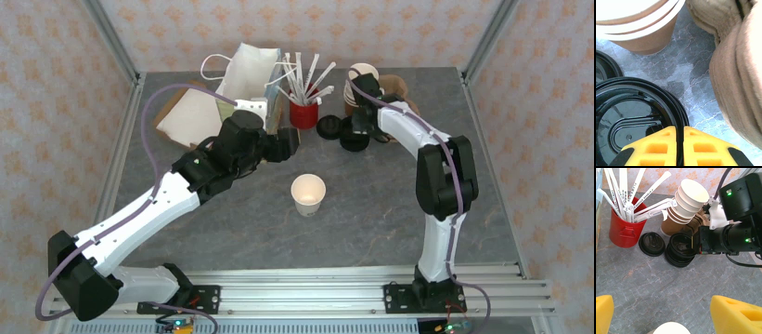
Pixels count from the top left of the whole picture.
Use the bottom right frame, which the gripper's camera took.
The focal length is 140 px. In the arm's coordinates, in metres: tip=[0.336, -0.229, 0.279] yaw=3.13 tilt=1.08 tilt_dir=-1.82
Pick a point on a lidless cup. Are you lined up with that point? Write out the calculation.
Lidless cup: pixel (668, 328)
Spot straight below the gripper: (616, 327)
Gap right in the picture ≈ 0.077 m
Gap up in the picture ≈ -0.006 m
Picture right, in the arm's axes = (cos(yaw), sin(yaw)) = (cos(3.13), sin(3.13)) = (-1.000, 0.012)
Picture up, in the arm's axes = (-sin(yaw), cos(yaw)) = (-0.012, -1.000)
Move = gap right * picture right + gap up * picture up = 0.077 * (-1.000, 0.012) + (-0.006) * (-0.012, -1.000) = (-0.077, 0.007) m
New position = tip + move = (0.336, -0.229) + (-0.077, 0.007) = (0.259, -0.222) m
Distance to move = sqrt((-0.077)^2 + 0.007^2) = 0.077 m
Lined up (within 0.02 m)? 0.077 >= 0.02, so no
